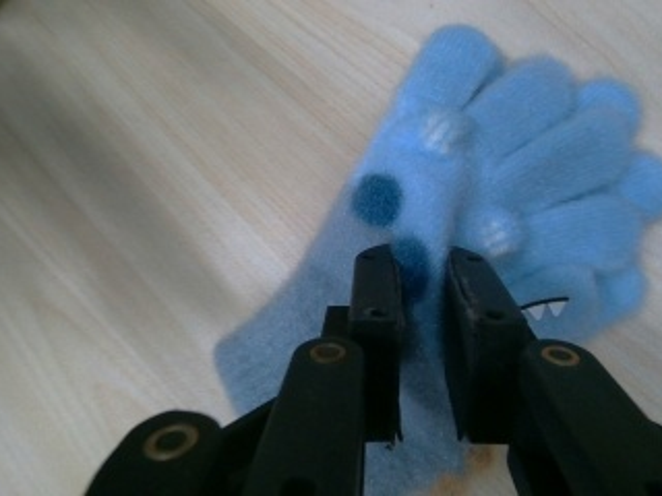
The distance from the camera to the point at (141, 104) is 0.171m.
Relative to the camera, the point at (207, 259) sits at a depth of 0.157m.
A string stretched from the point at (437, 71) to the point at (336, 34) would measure 0.069m.
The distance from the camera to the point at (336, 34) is 0.151m.
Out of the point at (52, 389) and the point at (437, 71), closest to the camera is the point at (437, 71).
